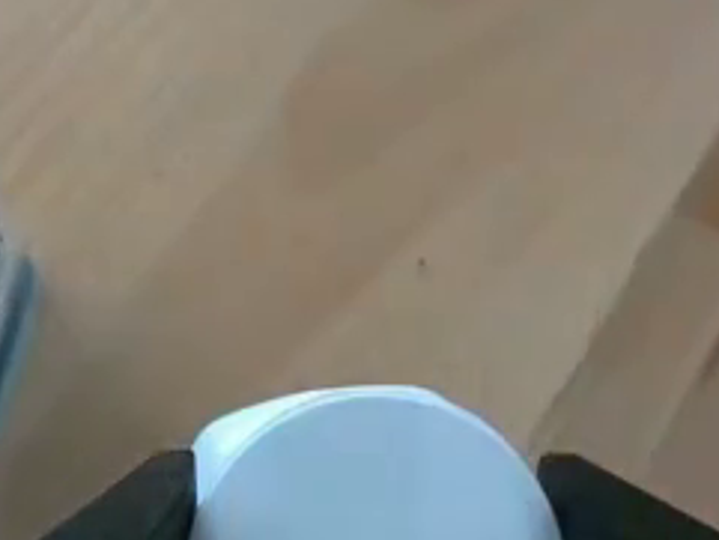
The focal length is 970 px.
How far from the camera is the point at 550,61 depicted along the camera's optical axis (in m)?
0.21

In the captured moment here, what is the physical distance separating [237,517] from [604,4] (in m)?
0.17

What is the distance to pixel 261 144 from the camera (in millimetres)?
199

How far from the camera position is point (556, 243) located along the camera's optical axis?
0.20m

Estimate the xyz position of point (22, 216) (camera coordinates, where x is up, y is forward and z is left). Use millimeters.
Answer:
(10, 186, 66)

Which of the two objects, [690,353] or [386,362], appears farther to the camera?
[690,353]

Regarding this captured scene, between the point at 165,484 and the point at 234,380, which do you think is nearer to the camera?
the point at 165,484

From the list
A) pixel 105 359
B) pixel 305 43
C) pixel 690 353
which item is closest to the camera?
pixel 105 359

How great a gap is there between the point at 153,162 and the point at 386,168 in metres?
0.05

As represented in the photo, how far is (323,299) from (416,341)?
0.066 ft

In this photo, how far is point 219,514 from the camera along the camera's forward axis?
0.09 meters

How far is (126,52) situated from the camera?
0.20 meters

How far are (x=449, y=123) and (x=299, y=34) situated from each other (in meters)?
0.04

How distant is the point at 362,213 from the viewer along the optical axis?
198mm

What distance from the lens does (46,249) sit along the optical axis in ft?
0.61

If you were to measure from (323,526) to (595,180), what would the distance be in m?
0.14

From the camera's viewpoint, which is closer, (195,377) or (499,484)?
(499,484)

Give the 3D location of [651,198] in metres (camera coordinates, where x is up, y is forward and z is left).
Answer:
(0.015, 0.209, -0.061)

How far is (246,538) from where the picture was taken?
9.0cm

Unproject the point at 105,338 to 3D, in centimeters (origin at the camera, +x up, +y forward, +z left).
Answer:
(-1.3, 18.2, 4.9)

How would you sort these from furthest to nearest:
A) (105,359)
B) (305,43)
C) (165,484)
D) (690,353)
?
(690,353)
(305,43)
(105,359)
(165,484)

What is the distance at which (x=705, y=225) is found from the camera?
377 mm

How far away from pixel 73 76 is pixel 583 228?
0.359ft
